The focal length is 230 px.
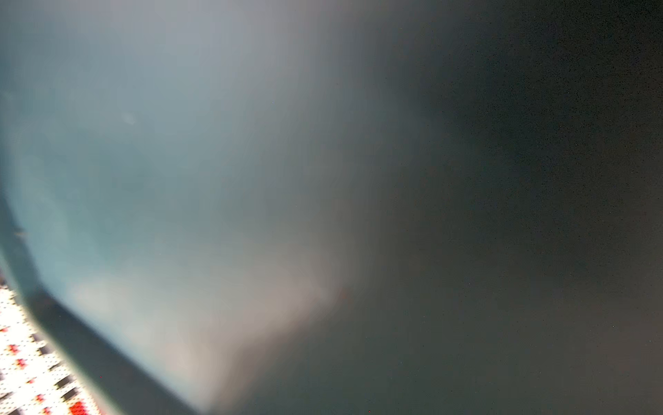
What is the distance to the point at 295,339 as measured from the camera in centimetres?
2.8

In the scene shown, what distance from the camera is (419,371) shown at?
0.083 ft

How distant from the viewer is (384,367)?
0.026 meters
